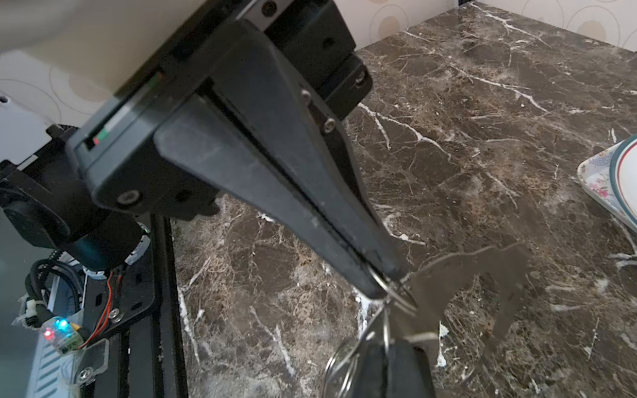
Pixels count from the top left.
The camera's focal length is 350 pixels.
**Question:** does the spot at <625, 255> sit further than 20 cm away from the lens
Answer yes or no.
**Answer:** Yes

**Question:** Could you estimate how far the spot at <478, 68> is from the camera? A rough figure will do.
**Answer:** ~52 cm

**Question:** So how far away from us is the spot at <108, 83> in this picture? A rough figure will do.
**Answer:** ~12 cm

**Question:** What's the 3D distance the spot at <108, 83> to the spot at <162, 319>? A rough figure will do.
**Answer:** ~32 cm

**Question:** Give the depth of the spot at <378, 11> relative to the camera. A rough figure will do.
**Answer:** ~71 cm

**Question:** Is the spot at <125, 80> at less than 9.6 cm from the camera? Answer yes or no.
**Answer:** No

